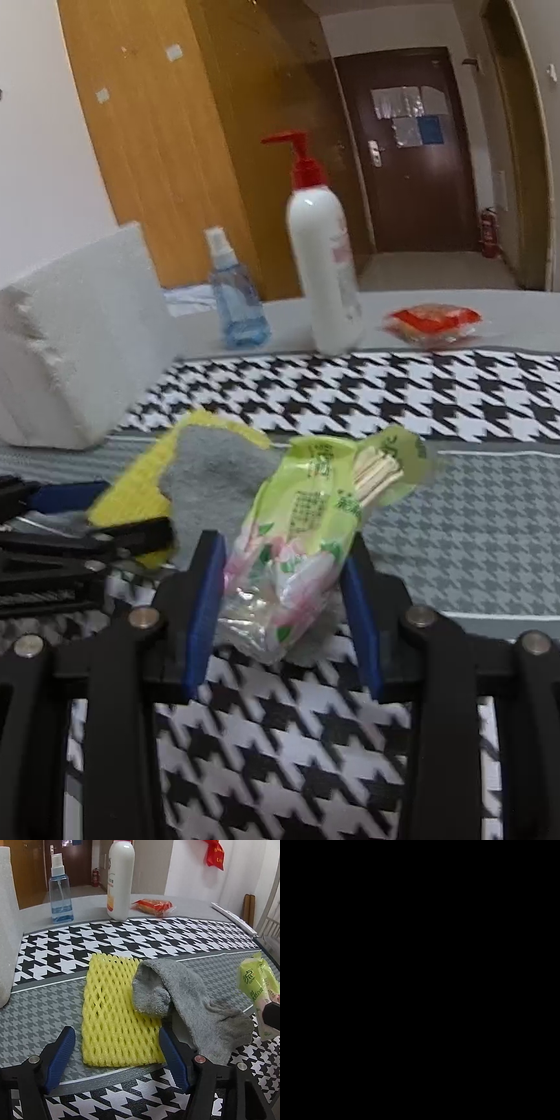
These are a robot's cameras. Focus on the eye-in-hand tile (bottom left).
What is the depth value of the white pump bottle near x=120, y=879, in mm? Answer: Somewhere near 208 millimeters.
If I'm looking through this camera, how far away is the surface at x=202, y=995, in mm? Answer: I'd say 157 millimeters.
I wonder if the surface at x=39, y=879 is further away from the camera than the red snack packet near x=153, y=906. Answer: yep
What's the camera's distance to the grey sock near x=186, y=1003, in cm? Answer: The grey sock near x=186, y=1003 sits about 12.6 centimeters away.
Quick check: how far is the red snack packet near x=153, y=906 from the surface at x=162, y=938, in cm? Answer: 9.7 centimeters
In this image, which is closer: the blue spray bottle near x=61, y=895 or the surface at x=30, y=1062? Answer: The surface at x=30, y=1062 is in front.
